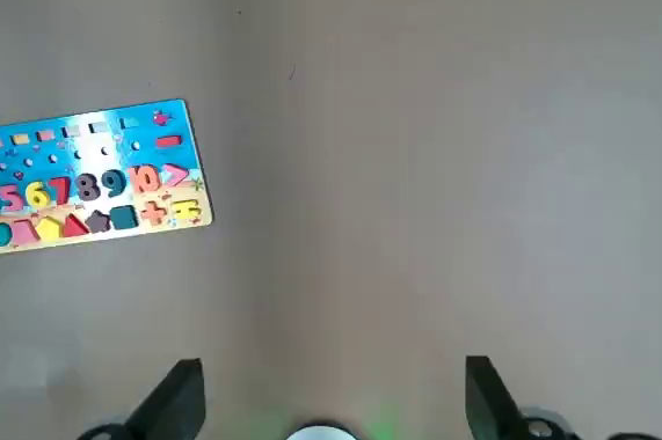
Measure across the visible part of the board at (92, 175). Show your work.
Actual size ≈ 17.9 cm
Edge pixels: (84, 113), (102, 239)
Size in pixels = √((102 − 84)² + (239 − 113)²) = 127 px
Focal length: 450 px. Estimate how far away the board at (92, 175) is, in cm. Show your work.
Distance from the camera = focal length × actual size ÷ size in pixels = 450 × 17.9 ÷ 127 = 63.4 cm
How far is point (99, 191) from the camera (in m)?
0.63
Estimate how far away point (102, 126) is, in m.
0.60
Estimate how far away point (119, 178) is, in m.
0.62
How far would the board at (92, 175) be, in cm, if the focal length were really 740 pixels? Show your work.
Distance from the camera = focal length × actual size ÷ size in pixels = 740 × 17.9 ÷ 127 = 104.3 cm
